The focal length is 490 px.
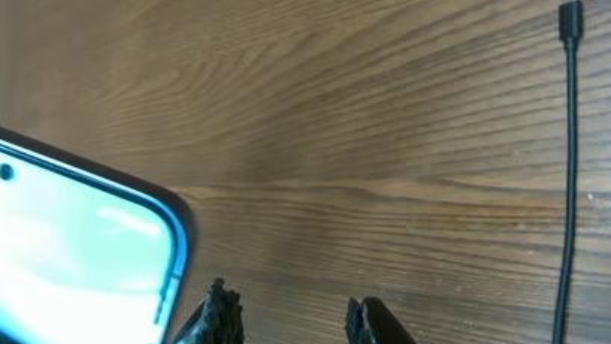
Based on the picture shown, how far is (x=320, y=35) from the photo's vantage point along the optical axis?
1.246 ft

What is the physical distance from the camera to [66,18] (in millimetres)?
706

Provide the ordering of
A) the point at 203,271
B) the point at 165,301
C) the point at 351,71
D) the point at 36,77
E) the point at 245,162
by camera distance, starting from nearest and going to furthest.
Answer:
1. the point at 165,301
2. the point at 351,71
3. the point at 245,162
4. the point at 203,271
5. the point at 36,77

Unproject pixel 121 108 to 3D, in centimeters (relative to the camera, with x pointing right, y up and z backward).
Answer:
(-22.0, 7.6, -57.7)

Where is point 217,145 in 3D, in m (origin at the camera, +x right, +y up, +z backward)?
(-0.083, 0.025, -0.456)

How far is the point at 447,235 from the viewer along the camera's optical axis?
304mm

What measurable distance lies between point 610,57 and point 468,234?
12.4cm

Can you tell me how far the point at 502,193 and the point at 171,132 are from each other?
0.343m

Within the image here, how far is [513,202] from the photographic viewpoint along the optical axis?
0.279 meters

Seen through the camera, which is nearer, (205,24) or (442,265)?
(442,265)

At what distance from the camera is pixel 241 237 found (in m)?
0.427

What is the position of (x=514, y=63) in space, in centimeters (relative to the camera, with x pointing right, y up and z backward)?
(12.3, 6.4, -28.1)

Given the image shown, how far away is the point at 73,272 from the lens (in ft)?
0.331

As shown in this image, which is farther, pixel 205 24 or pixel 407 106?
pixel 205 24

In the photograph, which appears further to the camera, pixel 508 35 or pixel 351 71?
pixel 351 71

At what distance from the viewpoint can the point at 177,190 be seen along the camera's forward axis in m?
0.493

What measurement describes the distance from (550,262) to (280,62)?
25.4 centimetres

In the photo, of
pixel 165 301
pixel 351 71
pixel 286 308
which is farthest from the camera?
pixel 286 308

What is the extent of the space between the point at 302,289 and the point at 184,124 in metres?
0.215

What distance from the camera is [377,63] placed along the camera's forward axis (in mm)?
344

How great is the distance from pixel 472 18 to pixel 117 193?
0.266 meters

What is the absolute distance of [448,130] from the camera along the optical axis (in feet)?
1.005

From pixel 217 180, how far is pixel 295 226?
10.5cm
